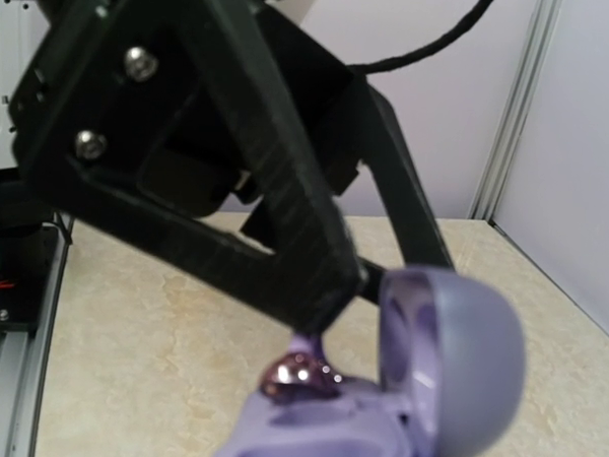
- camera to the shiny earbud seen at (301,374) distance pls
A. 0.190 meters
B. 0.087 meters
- B
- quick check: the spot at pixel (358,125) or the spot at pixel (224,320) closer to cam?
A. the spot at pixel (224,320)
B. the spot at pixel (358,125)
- B
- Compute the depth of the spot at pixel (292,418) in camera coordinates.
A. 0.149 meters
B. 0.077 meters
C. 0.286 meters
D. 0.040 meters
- B
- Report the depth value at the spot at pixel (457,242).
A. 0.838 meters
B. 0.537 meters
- A
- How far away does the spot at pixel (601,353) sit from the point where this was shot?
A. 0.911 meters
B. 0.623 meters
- B
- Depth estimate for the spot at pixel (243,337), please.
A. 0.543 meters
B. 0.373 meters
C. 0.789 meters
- A
